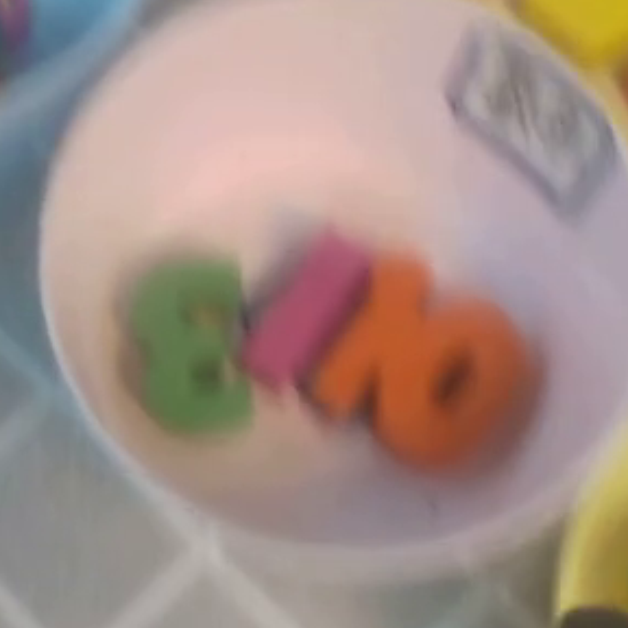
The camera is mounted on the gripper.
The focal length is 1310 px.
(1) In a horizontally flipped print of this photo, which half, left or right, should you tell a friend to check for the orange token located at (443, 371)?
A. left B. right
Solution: A
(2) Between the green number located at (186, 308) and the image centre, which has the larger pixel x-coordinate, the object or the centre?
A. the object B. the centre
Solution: B
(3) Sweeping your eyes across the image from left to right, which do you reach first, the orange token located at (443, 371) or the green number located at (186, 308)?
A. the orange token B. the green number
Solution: B
